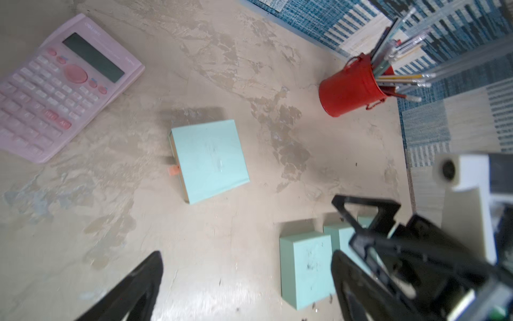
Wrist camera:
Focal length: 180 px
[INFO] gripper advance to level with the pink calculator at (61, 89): 13cm
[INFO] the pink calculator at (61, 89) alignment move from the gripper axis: 19cm to the left, 6cm up
